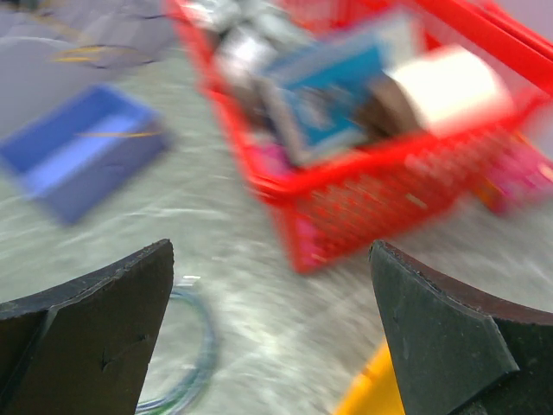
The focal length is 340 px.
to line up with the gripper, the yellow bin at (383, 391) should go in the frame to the left.
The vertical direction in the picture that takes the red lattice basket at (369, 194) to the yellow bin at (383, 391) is down.
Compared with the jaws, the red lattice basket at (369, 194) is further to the right in the image.
